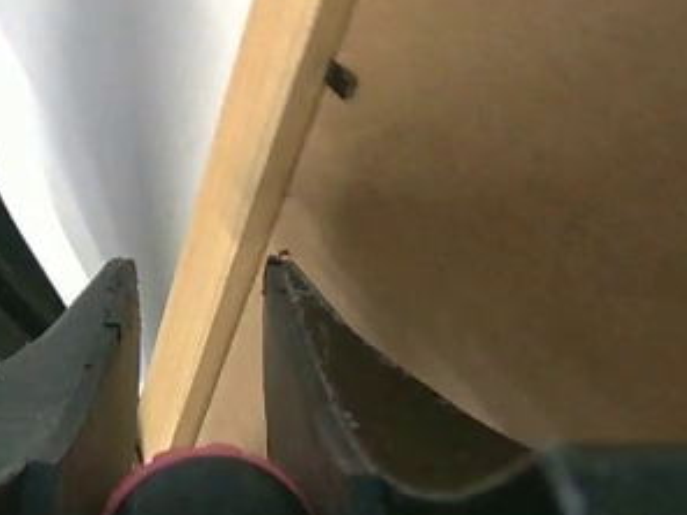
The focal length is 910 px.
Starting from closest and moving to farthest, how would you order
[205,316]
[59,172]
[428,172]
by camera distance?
[428,172] < [205,316] < [59,172]

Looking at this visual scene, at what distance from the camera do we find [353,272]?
0.165 meters

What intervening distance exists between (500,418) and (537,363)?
0.014 metres

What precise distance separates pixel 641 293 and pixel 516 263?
0.065ft

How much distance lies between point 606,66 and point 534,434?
0.184 feet

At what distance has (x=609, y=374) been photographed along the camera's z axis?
5.03 inches

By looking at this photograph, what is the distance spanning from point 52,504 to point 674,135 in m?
0.081

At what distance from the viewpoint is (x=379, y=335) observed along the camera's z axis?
164 mm

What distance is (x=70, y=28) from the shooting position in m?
0.254

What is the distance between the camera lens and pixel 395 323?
0.525ft

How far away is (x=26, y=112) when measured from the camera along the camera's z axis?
293 millimetres

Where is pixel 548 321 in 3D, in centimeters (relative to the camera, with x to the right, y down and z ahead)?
(2.8, 0.8, 13.3)

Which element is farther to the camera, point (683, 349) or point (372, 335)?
point (372, 335)

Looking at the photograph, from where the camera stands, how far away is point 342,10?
0.148 metres

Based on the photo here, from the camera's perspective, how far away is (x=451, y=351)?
0.152m

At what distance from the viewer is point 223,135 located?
178 millimetres

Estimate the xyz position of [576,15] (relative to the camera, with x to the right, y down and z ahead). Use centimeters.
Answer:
(2.9, -3.1, 11.6)

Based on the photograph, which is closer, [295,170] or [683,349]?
[683,349]

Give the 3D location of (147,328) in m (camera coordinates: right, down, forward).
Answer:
(-0.055, 0.019, 0.252)

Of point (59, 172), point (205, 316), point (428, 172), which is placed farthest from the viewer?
point (59, 172)

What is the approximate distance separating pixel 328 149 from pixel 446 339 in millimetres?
39

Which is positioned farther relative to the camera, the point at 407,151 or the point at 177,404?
the point at 177,404

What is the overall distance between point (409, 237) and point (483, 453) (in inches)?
2.99
